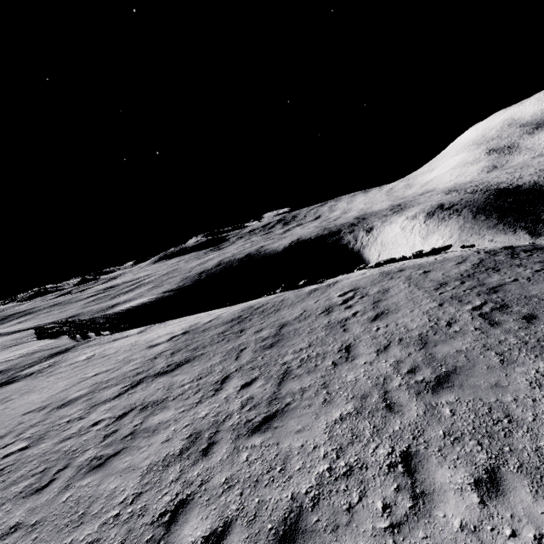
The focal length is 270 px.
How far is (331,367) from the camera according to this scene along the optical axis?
7816 millimetres

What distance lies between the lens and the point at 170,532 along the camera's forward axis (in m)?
4.52

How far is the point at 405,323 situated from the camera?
908 centimetres

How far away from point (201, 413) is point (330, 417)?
11.9 feet

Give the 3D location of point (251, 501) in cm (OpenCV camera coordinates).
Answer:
(-35, 391, 462)

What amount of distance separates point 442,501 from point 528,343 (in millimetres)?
4850

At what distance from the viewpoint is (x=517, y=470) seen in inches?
156

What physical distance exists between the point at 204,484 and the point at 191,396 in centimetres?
348

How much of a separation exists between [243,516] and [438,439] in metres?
3.54

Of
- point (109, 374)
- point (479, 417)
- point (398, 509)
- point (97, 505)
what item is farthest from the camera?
point (109, 374)

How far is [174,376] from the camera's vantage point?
10289mm

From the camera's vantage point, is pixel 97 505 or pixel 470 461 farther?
pixel 97 505

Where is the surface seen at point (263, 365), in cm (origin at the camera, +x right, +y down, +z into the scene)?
(-27, 312, 905)

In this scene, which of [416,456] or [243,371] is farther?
[243,371]

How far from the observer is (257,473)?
16.9 feet

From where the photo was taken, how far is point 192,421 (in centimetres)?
727

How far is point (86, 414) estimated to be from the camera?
939cm

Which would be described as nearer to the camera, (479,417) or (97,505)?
(479,417)

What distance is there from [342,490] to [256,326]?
887 centimetres

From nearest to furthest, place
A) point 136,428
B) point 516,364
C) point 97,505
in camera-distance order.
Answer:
point 97,505 < point 516,364 < point 136,428

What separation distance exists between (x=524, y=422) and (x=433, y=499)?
223 centimetres

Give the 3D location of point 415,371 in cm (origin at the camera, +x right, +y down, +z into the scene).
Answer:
(351, 242, 666)

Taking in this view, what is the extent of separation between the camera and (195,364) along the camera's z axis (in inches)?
424
